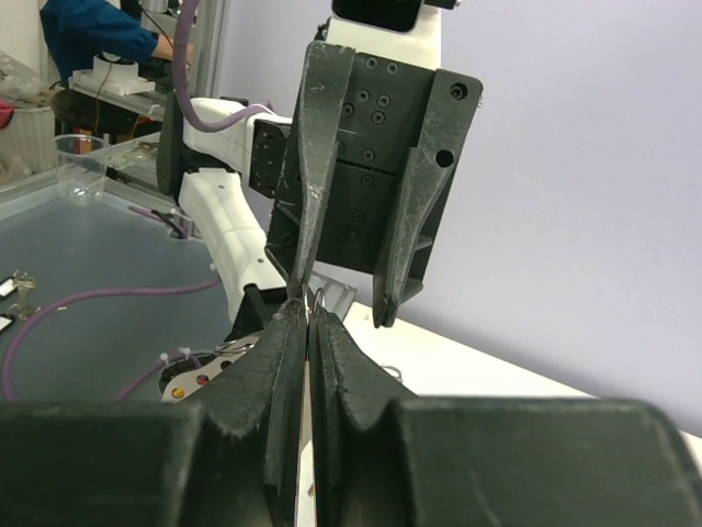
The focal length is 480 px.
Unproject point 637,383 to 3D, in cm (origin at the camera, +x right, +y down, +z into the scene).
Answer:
(40.6, 17.1, 70.1)

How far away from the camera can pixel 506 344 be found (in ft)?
2.388

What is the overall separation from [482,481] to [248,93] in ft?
2.340

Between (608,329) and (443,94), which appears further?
(608,329)

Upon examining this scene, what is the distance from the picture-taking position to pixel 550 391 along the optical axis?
0.681 metres

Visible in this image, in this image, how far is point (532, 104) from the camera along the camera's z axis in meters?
0.577

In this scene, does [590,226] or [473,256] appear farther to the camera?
[473,256]

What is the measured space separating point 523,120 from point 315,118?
0.462 m

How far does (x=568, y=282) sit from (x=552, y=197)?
4.90 inches

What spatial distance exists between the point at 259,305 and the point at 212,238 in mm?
125

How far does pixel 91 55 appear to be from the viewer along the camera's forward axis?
125.9 cm

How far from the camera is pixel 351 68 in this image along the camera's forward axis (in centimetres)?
20.4

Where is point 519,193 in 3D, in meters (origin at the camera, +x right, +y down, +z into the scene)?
(0.215, -0.090, 0.627)

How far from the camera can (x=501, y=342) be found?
72.8 cm

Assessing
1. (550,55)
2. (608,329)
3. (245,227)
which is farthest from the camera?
(608,329)

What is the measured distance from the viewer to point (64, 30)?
1.230 meters

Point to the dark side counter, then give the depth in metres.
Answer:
(76, 253), 0.630 metres

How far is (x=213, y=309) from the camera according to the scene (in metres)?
0.616
